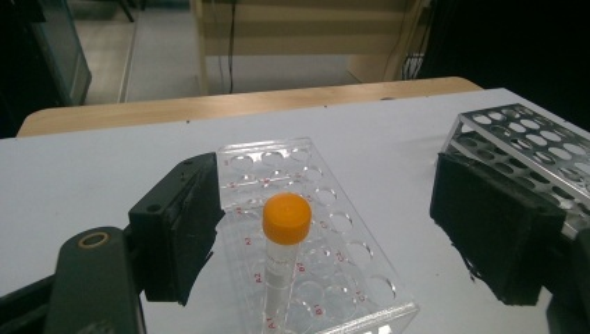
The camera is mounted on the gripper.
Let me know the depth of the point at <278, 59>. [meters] 2.38 meters
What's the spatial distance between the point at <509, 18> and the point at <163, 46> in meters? 2.36 meters
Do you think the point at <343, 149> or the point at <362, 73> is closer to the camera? the point at <343, 149>
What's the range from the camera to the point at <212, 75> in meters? 1.73 meters
